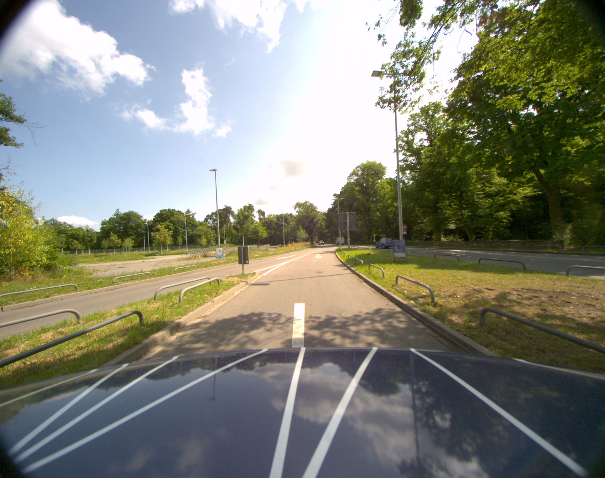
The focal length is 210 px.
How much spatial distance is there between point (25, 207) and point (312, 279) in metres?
14.5

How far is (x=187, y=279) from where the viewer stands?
1072 centimetres

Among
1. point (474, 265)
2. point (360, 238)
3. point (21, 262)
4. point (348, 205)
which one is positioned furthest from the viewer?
point (360, 238)

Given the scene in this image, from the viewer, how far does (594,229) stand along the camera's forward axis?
14891 millimetres

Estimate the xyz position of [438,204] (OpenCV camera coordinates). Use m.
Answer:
(20.34, -5.59, 32.11)

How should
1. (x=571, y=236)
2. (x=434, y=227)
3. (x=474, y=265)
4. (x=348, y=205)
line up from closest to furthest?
1. (x=474, y=265)
2. (x=571, y=236)
3. (x=434, y=227)
4. (x=348, y=205)

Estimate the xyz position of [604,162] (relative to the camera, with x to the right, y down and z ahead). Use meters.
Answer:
(21.14, -5.52, 14.91)

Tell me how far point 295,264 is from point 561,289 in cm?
1206

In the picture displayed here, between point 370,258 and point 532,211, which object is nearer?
point 370,258

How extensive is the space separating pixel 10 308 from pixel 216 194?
1489 cm

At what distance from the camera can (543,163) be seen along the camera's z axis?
18.7 m

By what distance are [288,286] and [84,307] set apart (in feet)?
20.3

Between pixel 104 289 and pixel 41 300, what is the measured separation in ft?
5.61

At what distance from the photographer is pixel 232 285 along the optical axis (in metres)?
7.47

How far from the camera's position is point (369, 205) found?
5321cm

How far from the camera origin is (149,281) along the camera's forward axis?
10345 mm

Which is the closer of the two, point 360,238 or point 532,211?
point 532,211

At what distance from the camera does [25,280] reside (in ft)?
34.7

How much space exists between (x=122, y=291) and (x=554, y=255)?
81.1 ft

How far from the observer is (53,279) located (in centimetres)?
1161

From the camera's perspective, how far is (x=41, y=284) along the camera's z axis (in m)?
10.2

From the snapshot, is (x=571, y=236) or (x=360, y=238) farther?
(x=360, y=238)

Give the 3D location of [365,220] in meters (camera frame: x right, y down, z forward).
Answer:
(15.90, -5.20, 54.34)
